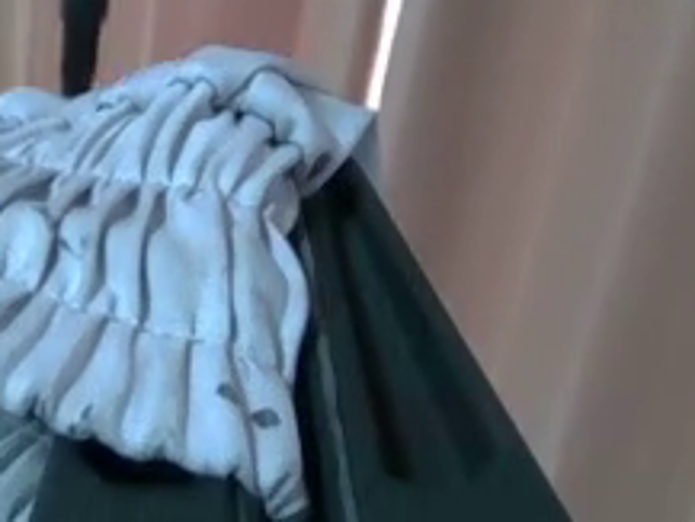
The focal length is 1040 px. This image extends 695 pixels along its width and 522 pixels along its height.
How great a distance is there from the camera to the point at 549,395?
783 mm

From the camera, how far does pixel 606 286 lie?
72.6 cm

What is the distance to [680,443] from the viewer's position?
2.507 ft

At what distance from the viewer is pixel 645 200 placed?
696 mm

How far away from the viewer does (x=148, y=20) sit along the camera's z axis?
85.8 cm

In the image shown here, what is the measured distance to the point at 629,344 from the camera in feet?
2.451

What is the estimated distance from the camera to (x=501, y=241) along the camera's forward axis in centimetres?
79.2

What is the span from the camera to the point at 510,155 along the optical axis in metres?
0.765
